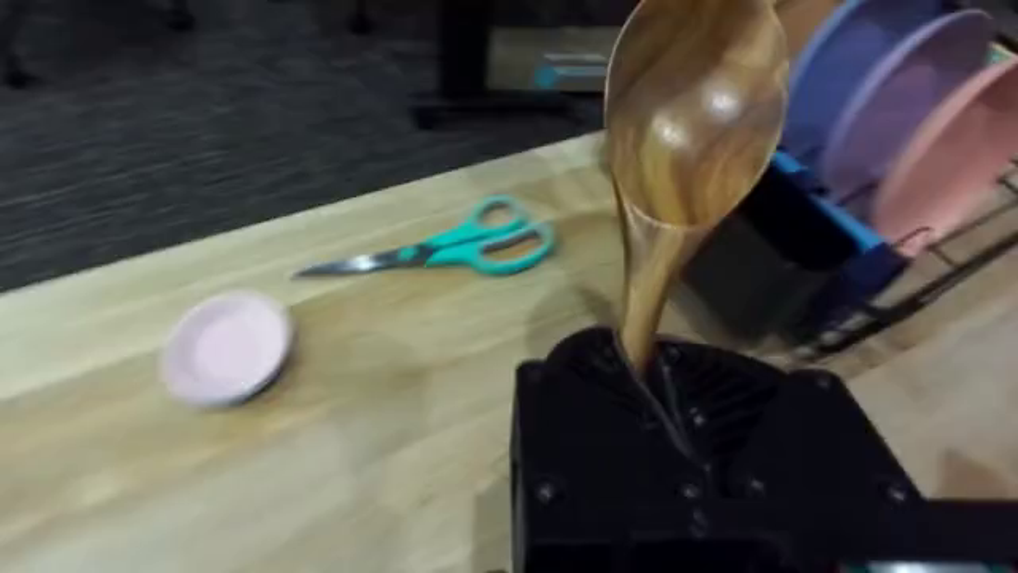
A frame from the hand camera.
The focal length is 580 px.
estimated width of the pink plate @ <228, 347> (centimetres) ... 8.1
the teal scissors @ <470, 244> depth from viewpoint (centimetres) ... 47.4
